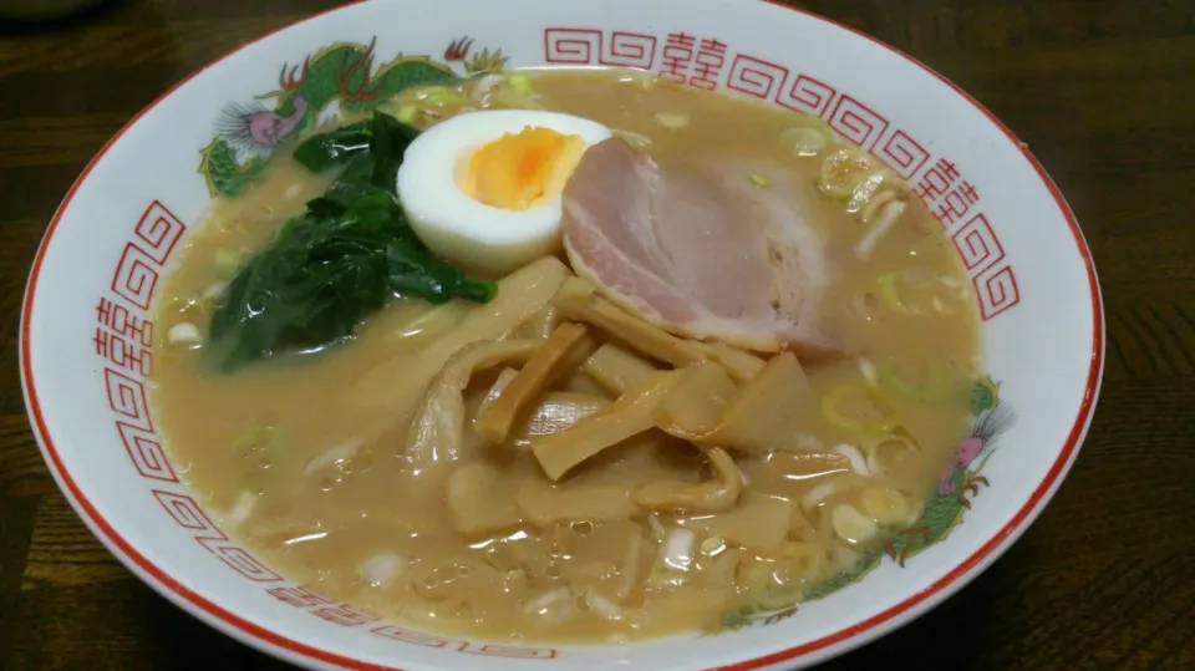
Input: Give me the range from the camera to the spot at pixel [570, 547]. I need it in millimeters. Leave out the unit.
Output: 224
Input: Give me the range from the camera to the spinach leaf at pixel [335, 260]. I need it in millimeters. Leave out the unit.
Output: 271
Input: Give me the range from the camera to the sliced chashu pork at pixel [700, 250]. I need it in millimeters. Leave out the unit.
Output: 262
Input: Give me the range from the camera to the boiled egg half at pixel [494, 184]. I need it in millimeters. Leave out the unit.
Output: 278
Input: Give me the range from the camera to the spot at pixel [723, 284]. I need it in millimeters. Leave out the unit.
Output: 256
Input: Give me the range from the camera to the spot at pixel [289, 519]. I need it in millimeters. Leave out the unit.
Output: 231
